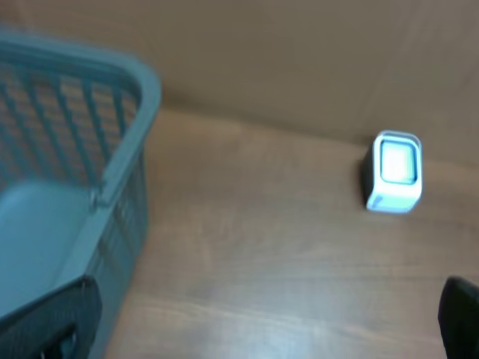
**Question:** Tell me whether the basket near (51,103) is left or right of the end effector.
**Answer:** Left.

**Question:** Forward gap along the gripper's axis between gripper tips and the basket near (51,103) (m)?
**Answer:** Around 0.309 metres.

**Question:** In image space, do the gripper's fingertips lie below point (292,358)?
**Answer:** No.

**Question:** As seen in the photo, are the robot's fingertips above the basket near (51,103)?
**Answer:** No.

